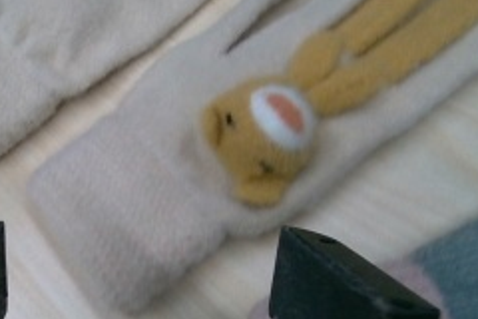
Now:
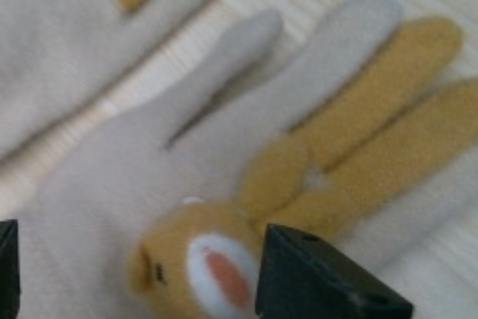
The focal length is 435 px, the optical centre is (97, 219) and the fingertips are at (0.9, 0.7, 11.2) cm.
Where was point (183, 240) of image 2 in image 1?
[246, 94]
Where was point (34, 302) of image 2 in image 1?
[126, 169]
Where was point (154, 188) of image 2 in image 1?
[217, 78]
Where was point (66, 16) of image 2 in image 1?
out of view
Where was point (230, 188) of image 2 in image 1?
[279, 69]
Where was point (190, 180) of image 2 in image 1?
[246, 68]
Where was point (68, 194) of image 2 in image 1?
[147, 96]
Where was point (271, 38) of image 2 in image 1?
out of view
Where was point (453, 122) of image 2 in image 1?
[462, 6]
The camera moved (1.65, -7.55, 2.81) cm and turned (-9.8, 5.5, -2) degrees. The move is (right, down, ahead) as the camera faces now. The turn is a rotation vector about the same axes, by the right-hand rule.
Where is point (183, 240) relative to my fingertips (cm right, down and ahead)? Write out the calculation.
Same point in image 1: (246, 94)
Lens distortion: small
Without the rotation = (246, 94) rotated by (9.8, -5.5, 2) degrees = (214, 18)
Parallax in y = 18 − 240 = -222 px
Pixels from centre = 18 − 219 = -201 px
Depth = (focal length × move down − pixels from centre × move ahead) / parallax = (435 × (-7.55) − (-201) × 2.81) / (-222) = (-3284.25 − (-564.81)) / (-222) = -2719.44 / (-222) = 12.2 cm
Right of the camera = (x − centre x) × depth / focal length = (183 − 97) × 12.2 / 435 = 2.4 cm
Down from the camera = (y − centre y) × depth / focal length = (240 − 219) × 12.2 / 435 = 0.6 cm
Offset = (right, down, depth) − fingertips = (2.4, 0.6, 12.2) − (0.9, 0.7, 11.2) = (1.5, -0.1, 1.0) cm
Between the fingers? maybe
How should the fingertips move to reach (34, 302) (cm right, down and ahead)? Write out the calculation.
Same point in image 1: (126, 169)
Lens distortion: small
Without the rotation = (126, 169) rotated by (9.8, -5.5, 2) degrees = (88, 92)
Parallax in y = 92 − 302 = -210 px
Pixels from centre = 92 − 219 = -127 px
Depth = (focal length × move down − pixels from centre × move ahead) / parallax = (435 × (-7.55) − (-127) × 2.81) / (-210) = (-3284.25 − (-356.87)) / (-210) = -2927.38 / (-210) = 13.9 cm
Right of the camera = (x − centre x) × depth / focal length = (34 − 97) × 13.9 / 435 = -2.0 cm
Down from the camera = (y − centre y) × depth / focal length = (302 − 219) × 13.9 / 435 = 2.7 cm
Offset = (right, down, depth) − fingertips = (-2.0, 2.7, 13.9) − (0.9, 0.7, 11.2) = (-2.9, 2.0, 2.7) cm
Between the fingers? no
